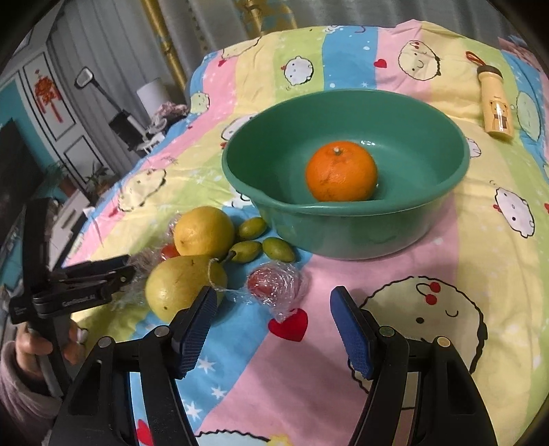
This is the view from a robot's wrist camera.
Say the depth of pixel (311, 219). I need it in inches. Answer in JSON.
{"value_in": 4.3}
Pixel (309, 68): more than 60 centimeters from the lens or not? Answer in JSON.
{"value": false}
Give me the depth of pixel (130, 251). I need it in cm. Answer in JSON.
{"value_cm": 25.6}
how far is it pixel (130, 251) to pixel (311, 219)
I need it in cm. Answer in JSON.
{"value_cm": 27.3}
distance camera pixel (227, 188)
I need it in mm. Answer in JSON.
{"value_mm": 273}
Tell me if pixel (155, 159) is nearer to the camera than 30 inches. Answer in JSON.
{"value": true}
